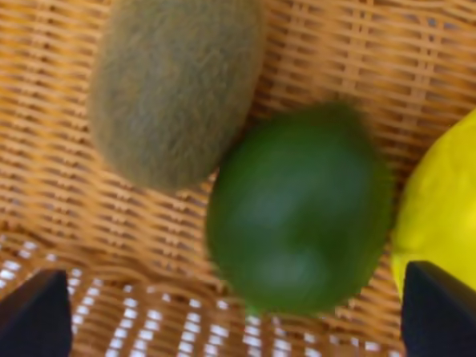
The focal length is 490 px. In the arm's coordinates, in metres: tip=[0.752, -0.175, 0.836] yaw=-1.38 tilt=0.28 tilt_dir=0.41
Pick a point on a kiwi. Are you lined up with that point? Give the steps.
Kiwi: pixel (179, 60)
Where the gripper would land: (232, 212)
Gap right in the picture ≈ -0.016 m
Gap up in the picture ≈ 0.058 m
Picture right, in the arm's axes = (cos(yaw), sin(yaw)) = (cos(-1.38), sin(-1.38)) = (0.190, -0.982)
Picture up, in the arm's axes = (-sin(yaw), cos(yaw)) = (0.982, 0.190)
Move = gap right × picture right + gap up × picture up = -0.016 × (0.190, -0.982) + 0.058 × (0.982, 0.190) = (0.054, 0.027) m
Target = tip + move = (0.752, -0.175) + (0.054, 0.027) = (0.806, -0.148) m
Distance to move = √(0.054² + 0.027²) = 0.060 m
Lined up (within 0.02 m)? 0.060 ≥ 0.02, so no
